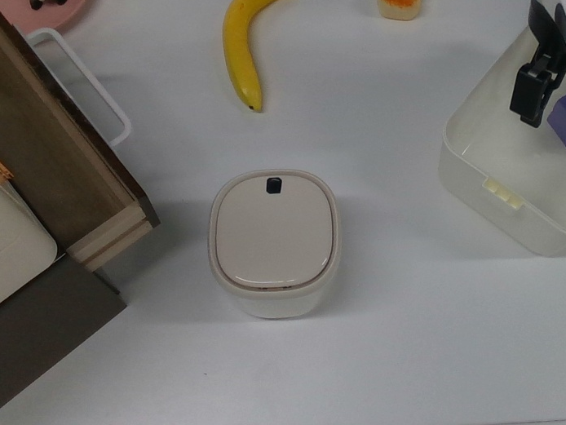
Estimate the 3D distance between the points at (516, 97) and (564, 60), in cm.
5.9
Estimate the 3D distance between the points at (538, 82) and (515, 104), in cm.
4.5
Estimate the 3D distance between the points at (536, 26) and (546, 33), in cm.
1.4
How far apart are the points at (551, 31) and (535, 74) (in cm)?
4.4
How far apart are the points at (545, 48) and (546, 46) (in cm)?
0.3
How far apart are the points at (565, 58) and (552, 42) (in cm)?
4.0
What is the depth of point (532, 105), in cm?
71.5
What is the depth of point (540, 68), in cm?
69.6
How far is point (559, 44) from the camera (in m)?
0.683
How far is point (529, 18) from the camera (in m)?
0.700
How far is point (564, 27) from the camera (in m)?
0.614
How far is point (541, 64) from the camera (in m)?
0.700
